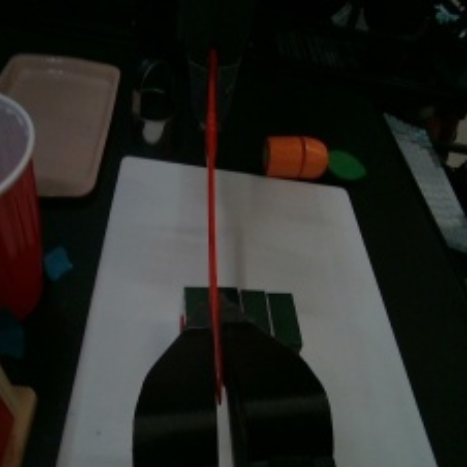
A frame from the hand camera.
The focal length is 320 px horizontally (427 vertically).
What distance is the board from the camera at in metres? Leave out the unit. 0.309
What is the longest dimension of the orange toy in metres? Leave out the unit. 0.077
